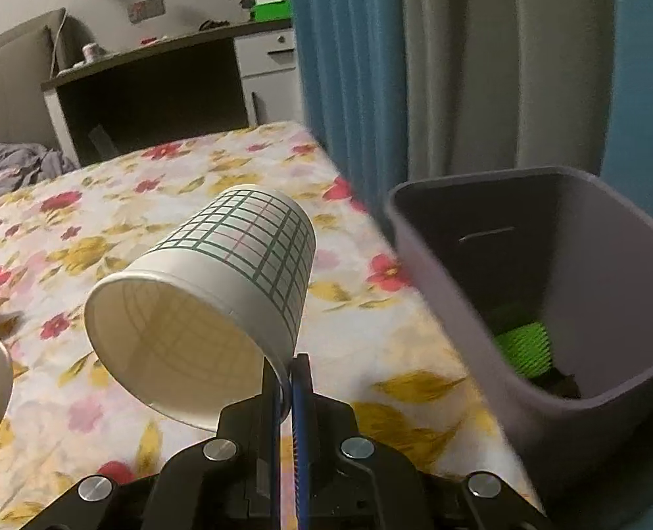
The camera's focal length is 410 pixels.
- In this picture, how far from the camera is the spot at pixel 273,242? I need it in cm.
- 12.9 centimetres.
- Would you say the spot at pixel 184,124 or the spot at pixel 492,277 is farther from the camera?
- The spot at pixel 184,124.
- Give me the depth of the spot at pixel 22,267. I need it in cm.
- 36.1 centimetres.
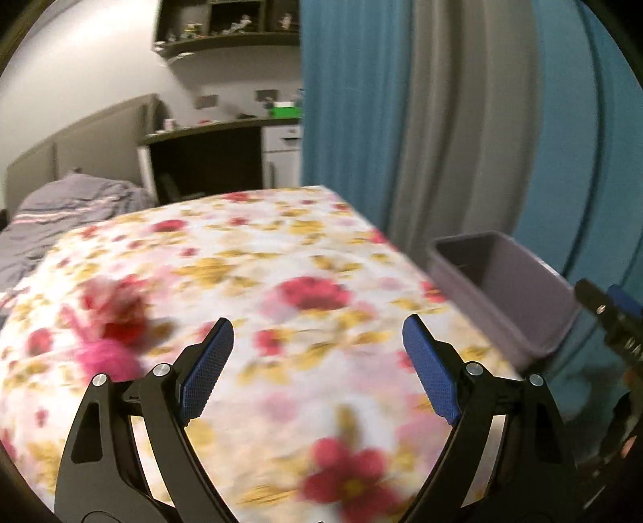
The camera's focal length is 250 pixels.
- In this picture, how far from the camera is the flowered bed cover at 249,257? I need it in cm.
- 35.1 centimetres.
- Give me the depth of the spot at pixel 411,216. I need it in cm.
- 53.8 centimetres.
